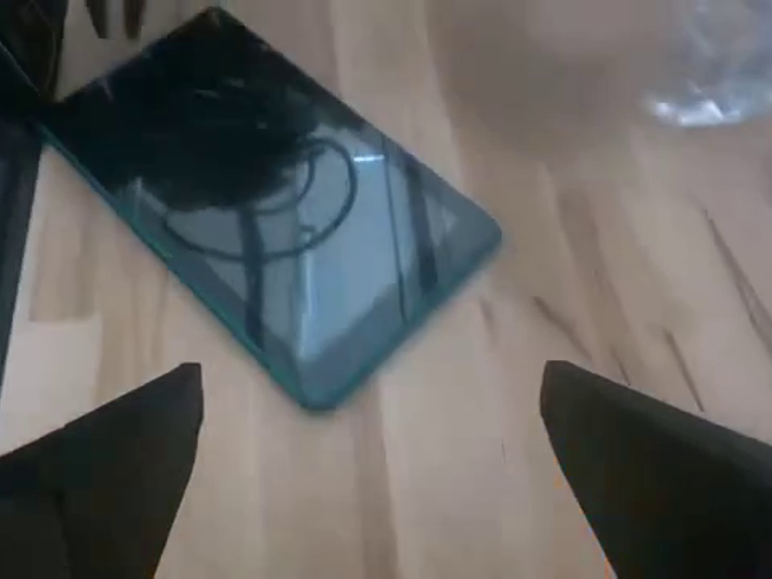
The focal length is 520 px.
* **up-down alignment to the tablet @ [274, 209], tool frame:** Up 1.0 centimeters.
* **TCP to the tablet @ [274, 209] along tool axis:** 12.6 centimeters.
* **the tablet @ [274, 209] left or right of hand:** Left.
